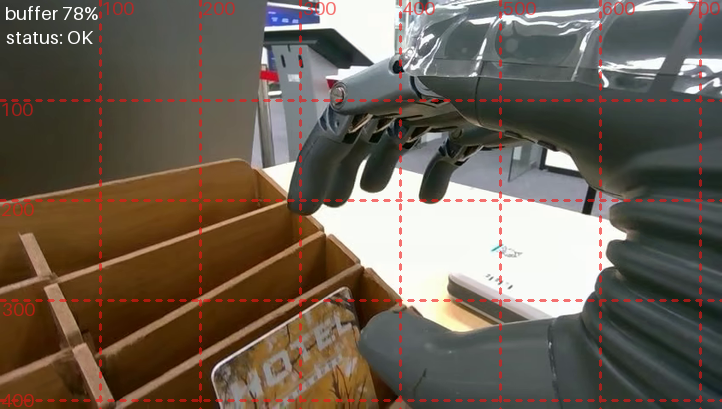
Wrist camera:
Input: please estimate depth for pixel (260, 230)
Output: 162 millimetres
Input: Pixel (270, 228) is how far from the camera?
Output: 166 millimetres
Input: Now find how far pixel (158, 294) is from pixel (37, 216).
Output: 45 millimetres
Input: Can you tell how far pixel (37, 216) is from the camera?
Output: 123 millimetres
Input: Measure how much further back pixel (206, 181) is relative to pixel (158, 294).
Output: 34 millimetres
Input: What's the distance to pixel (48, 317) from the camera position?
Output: 109 millimetres
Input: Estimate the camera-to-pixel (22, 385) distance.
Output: 88 millimetres
